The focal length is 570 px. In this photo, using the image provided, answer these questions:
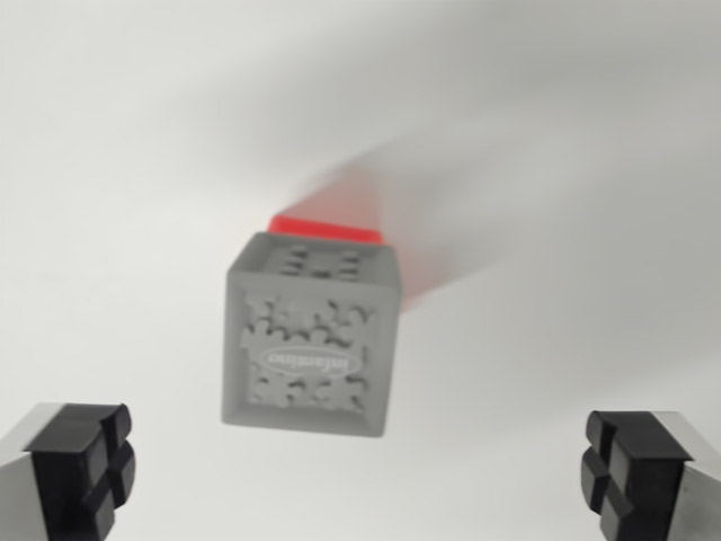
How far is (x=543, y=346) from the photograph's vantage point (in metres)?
0.303

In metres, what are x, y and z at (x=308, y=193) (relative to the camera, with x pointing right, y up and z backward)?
(-0.030, 0.039, -0.278)

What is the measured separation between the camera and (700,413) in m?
0.315

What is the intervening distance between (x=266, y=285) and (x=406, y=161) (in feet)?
0.397

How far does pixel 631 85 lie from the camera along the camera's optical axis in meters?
0.264

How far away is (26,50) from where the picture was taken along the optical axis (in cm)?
25.8

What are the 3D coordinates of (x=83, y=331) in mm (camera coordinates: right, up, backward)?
(-149, -31, -299)

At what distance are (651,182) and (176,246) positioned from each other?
23.5 centimetres

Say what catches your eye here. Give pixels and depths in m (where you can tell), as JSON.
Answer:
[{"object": "grey cube", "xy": [310, 338], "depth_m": 0.185}, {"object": "red cube", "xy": [327, 231]}, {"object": "white table", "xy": [124, 147], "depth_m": 0.271}]

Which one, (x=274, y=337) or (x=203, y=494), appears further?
(x=203, y=494)

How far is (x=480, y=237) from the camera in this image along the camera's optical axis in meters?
0.285

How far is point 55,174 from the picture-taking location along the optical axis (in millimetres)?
275

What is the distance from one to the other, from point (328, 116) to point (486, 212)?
0.293 ft

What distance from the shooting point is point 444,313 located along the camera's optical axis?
0.297 meters

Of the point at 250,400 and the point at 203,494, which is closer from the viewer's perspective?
the point at 250,400

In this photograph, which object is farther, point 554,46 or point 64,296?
point 64,296

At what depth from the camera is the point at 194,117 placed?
10.53 inches

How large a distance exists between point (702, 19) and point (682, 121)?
4.4cm
